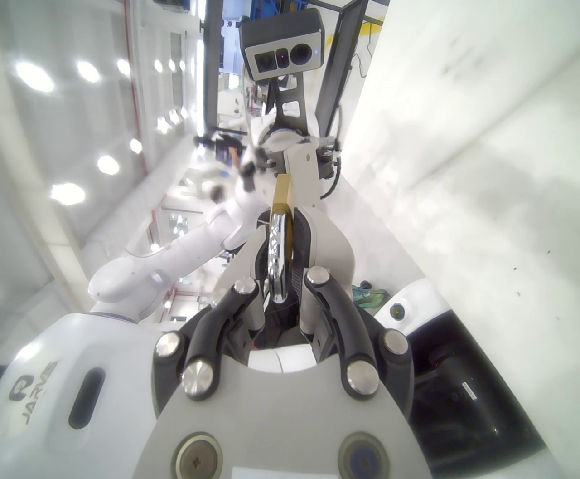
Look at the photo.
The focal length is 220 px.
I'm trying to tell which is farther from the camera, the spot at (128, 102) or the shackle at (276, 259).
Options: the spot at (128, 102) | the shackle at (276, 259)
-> the spot at (128, 102)
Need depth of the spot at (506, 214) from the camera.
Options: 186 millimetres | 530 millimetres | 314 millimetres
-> 186 millimetres
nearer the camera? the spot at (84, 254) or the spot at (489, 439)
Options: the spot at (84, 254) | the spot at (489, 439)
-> the spot at (489, 439)
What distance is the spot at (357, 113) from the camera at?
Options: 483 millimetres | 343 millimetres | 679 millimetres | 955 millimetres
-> 483 millimetres
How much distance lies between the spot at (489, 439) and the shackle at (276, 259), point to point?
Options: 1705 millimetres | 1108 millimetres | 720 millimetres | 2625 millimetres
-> 720 millimetres
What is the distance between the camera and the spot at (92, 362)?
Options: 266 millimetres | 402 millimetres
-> 266 millimetres
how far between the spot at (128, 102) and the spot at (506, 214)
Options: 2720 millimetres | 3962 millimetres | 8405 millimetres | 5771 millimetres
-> 5771 millimetres
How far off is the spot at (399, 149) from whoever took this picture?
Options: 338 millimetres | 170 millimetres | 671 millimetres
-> 338 millimetres
